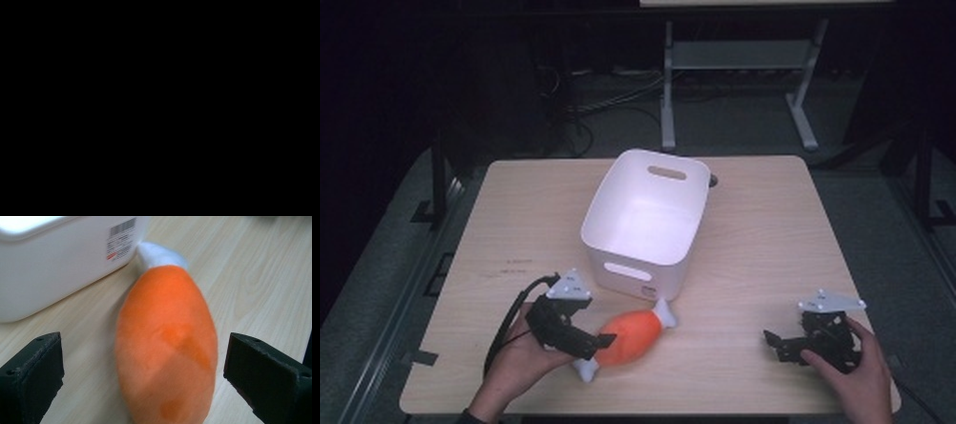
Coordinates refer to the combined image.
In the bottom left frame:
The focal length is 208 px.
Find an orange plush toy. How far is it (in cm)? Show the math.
Location: (167, 345)
Opposite edges: (115, 342), (217, 342)
Size in the image = 217 - 115 = 102 px
Real size ≈ 7.0 cm
Depth = focal length × real size / size in the image = 208 × 7.0 / 102 = 14.3 cm
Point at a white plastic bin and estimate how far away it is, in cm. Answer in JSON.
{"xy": [32, 268], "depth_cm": 13.1}
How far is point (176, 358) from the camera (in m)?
0.13
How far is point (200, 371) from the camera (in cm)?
13.1
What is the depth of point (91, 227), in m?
0.13
